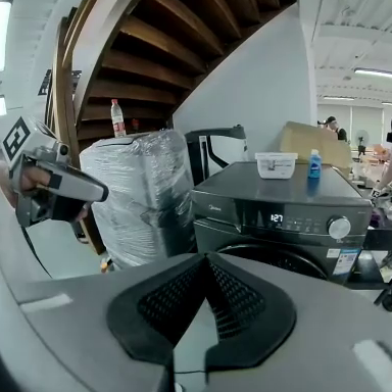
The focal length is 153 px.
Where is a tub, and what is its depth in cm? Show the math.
Position in the image: (277, 166)
Endpoints: (257, 166), (294, 166)
Size in the image = 294 - 257 = 37 px
True size ≈ 14.6 cm
Distance = focal length × true size / size in the image = 153 × 14.6 / 37 = 60.4 cm
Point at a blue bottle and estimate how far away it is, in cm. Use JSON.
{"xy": [316, 166], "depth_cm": 54.6}
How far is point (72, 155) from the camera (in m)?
1.09
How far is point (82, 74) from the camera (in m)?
0.83
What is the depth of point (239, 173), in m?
0.73
